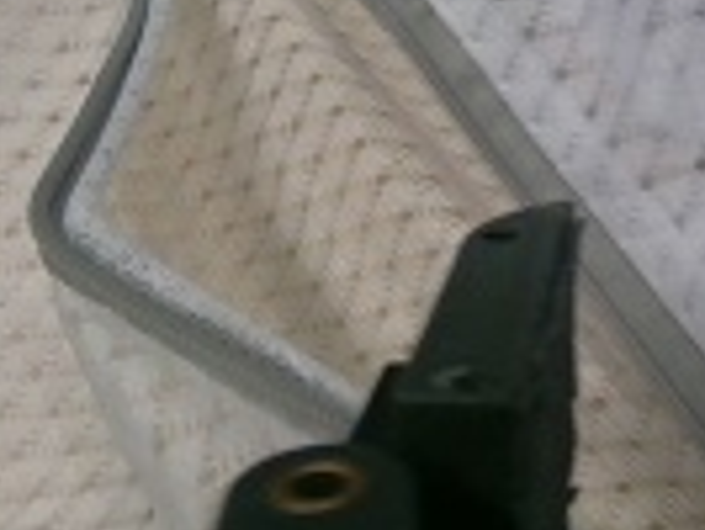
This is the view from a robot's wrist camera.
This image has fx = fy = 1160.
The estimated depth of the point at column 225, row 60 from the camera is 199 millimeters.
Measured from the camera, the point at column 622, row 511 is 148 millimeters away.
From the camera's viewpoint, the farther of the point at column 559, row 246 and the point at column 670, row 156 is the point at column 670, row 156.
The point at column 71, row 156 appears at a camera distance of 194 millimeters.
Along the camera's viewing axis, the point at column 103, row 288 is 178 millimeters out.
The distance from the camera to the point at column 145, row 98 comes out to 199 millimeters.
